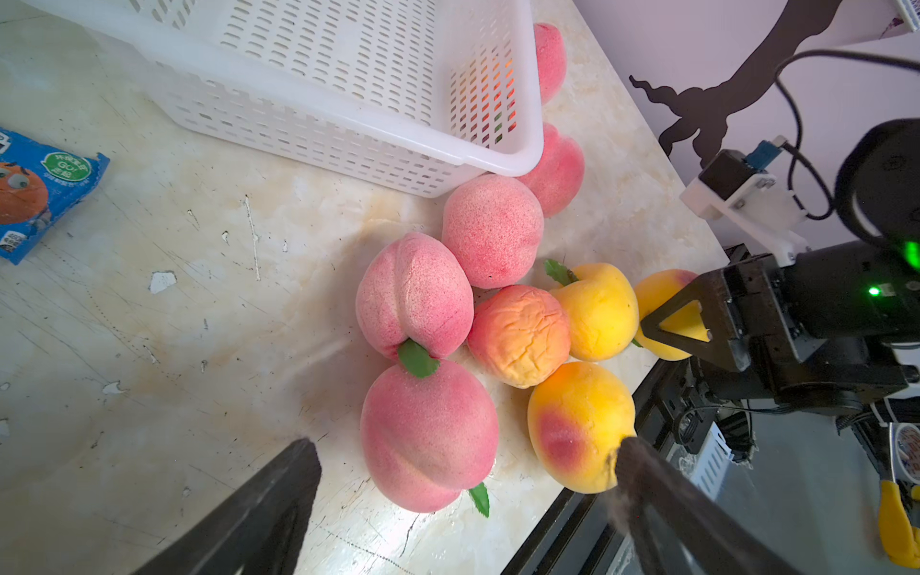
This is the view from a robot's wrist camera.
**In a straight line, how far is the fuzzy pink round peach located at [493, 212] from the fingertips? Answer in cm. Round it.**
16 cm.

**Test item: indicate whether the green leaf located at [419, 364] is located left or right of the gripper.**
Left.

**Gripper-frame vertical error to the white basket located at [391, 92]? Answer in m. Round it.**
0.10 m up.

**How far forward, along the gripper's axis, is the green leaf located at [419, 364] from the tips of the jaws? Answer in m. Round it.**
0.07 m.

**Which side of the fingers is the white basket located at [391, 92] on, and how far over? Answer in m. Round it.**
0.07 m to the left.

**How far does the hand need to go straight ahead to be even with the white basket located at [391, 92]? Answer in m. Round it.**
0.28 m.

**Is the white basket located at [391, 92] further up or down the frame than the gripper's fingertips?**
Up.

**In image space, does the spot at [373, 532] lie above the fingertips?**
No.

